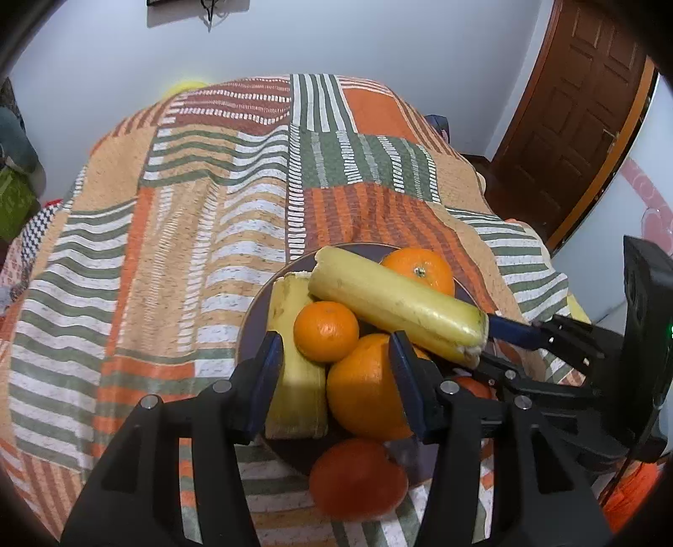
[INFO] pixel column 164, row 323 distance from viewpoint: 6.8 in
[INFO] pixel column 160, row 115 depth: 10.1 in
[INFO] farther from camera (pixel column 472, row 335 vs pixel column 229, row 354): Pixel column 229, row 354
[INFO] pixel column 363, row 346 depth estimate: 5.4 in
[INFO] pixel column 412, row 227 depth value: 11.0 in
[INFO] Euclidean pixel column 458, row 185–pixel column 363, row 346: 13.7 in
